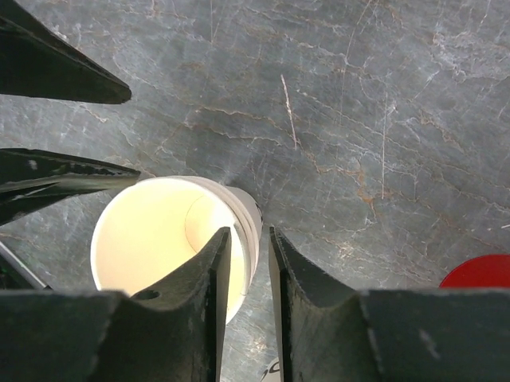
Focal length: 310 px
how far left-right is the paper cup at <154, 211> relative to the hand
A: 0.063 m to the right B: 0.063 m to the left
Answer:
B: 0.063 m to the left
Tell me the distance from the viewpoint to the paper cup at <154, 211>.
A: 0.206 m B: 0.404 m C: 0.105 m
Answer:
A: 0.206 m
